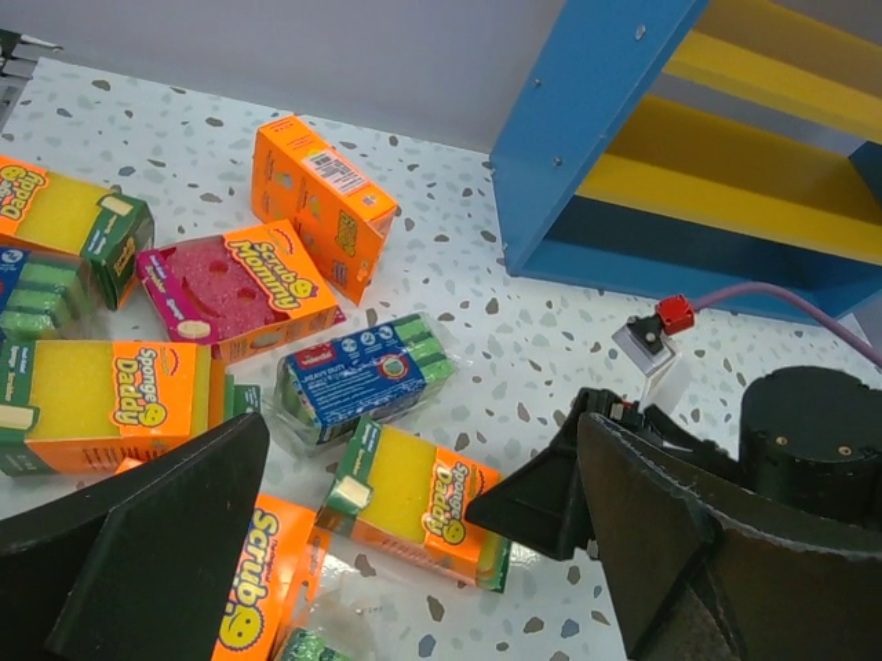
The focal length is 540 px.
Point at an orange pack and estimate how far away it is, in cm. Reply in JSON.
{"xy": [341, 214], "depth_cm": 45.5}
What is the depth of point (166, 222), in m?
0.50
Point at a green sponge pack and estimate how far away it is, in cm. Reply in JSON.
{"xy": [50, 299], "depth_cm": 35.6}
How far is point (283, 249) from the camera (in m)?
0.48
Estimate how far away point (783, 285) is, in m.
0.77
